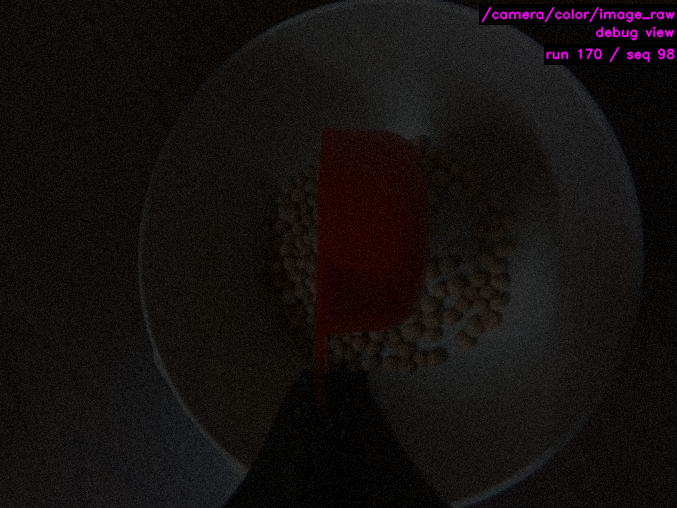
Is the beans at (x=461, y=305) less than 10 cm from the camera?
no
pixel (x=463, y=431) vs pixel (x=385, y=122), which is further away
pixel (x=385, y=122)
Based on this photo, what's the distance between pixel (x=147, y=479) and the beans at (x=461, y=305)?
approx. 24.0 cm
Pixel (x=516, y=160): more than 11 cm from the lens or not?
yes
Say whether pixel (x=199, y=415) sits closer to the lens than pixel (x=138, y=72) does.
yes
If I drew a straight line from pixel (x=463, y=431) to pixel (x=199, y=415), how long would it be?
approx. 9.4 cm
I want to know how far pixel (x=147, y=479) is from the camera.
approx. 29.4 cm
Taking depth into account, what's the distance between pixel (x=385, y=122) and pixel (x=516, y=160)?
approx. 5.8 cm
